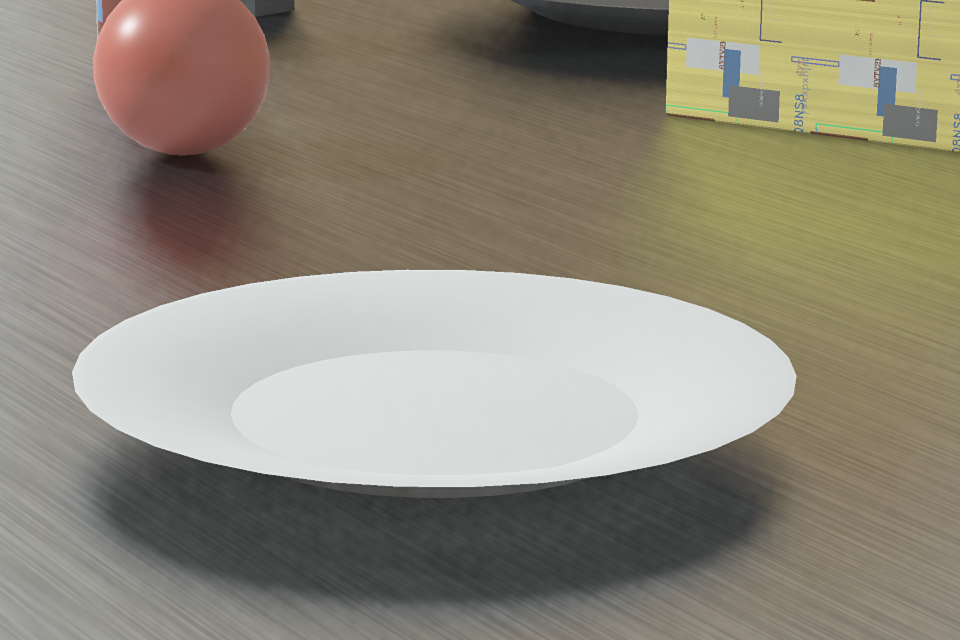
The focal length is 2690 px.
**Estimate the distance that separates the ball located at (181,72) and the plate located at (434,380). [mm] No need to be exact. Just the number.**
282

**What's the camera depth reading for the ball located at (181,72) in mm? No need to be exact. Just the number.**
986

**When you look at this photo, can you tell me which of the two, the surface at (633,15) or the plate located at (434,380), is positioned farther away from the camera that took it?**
surface at (633,15)

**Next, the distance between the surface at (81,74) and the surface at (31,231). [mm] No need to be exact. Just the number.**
274

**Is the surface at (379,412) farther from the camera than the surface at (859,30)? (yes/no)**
No

